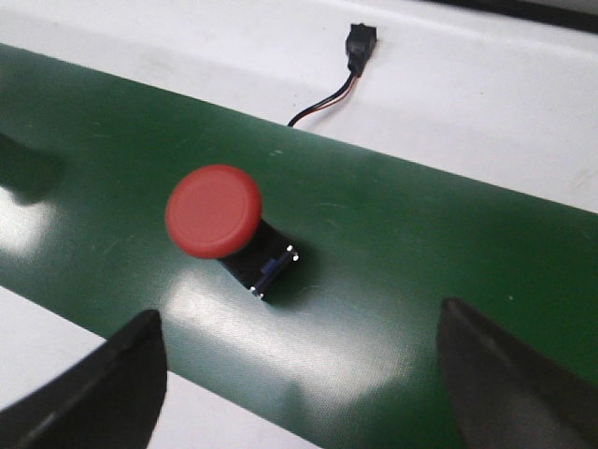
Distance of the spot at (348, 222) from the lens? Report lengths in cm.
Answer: Roughly 23.8 cm
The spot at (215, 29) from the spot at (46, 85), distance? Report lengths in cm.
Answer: Roughly 15.0 cm
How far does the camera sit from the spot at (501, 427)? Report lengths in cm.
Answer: Roughly 8.4 cm
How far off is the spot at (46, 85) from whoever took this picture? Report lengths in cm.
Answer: Roughly 30.8 cm
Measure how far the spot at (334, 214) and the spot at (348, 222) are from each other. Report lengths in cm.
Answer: Roughly 0.8 cm
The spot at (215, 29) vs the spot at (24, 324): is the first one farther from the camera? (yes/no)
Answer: Yes
